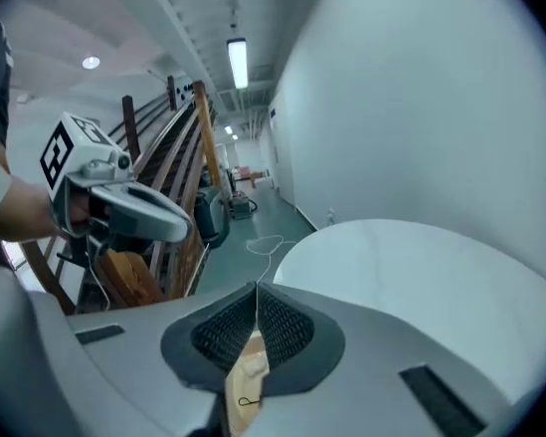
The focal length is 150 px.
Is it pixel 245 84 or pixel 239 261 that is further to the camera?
pixel 245 84

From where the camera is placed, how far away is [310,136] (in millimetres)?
1488

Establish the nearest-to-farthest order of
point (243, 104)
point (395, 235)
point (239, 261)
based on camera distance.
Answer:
point (395, 235), point (239, 261), point (243, 104)

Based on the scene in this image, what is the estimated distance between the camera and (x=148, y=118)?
2.243 m

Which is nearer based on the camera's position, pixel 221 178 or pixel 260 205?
pixel 221 178

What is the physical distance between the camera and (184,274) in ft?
3.674

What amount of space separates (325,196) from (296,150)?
95.3 cm

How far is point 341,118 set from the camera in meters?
0.901

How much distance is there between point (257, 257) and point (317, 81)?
183.7 centimetres

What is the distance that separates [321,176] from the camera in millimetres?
1469

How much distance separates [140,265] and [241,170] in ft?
13.146

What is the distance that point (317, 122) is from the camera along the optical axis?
1.253 metres

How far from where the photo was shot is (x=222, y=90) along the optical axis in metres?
2.314

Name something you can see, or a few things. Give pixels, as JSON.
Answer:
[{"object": "drawer", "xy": [246, 371]}]

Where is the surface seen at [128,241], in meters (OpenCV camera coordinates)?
(-0.167, 0.030, 0.129)

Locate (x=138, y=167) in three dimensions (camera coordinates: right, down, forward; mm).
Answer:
(-710, -265, 589)

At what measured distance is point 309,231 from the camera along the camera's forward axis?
201.1 centimetres

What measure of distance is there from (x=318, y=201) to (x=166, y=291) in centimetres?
164.9
